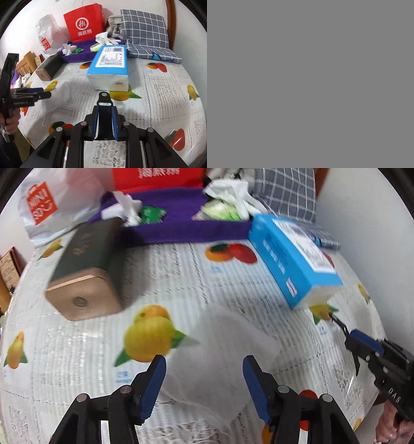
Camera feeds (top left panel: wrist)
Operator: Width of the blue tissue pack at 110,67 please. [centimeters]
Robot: 8.7 cm
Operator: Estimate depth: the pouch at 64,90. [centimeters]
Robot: 22.2 cm or so.
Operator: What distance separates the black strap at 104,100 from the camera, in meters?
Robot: I'd estimate 0.134 m.
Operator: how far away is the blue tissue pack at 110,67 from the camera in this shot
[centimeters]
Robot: The blue tissue pack at 110,67 sits about 16.5 cm away.
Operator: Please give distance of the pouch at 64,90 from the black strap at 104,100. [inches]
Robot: 5.9 in
